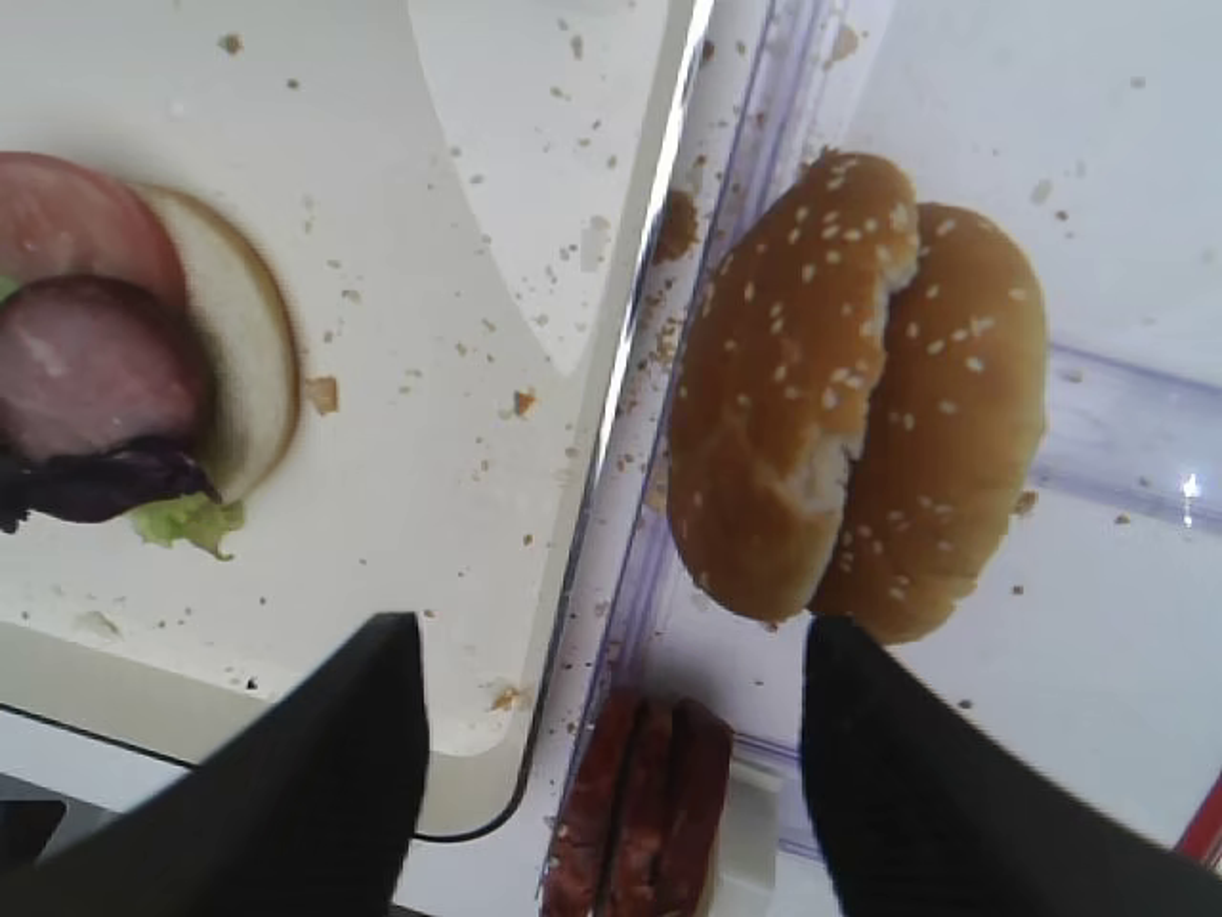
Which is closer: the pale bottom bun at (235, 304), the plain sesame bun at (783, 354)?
plain sesame bun
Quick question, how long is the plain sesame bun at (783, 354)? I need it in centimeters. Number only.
8.2
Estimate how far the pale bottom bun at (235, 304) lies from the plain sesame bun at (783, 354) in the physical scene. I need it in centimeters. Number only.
15.4
